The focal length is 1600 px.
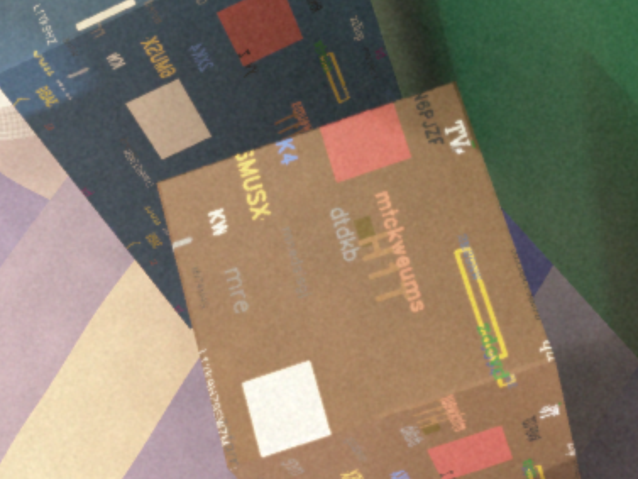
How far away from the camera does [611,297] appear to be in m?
0.50

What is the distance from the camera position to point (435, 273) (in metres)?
0.34

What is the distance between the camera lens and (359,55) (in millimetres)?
454

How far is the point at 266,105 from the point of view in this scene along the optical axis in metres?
0.46

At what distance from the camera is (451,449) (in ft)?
1.19

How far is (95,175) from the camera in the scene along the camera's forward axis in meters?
0.45

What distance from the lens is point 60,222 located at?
0.59 metres

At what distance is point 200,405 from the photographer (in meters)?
0.55

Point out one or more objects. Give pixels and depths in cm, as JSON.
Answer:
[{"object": "box", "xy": [383, 359], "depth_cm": 33.5}]
